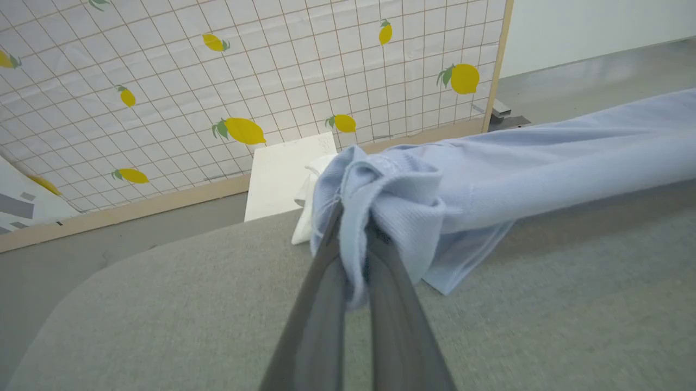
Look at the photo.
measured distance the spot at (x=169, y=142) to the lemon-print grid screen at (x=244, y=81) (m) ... 0.267
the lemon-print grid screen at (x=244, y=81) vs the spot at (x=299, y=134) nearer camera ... lemon-print grid screen at (x=244, y=81)
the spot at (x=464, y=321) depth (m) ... 0.153
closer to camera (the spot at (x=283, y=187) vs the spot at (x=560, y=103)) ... spot at (x=283, y=187)
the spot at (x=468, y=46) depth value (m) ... 0.642
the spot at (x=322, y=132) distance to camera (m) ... 0.735
